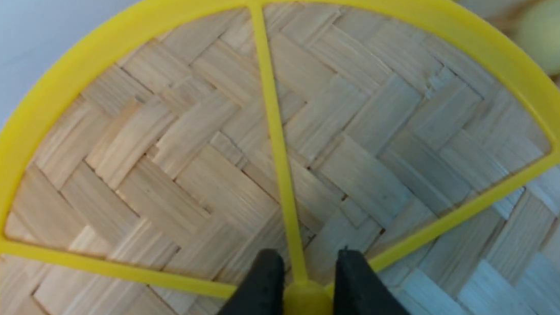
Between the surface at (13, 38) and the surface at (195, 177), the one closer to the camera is the surface at (195, 177).
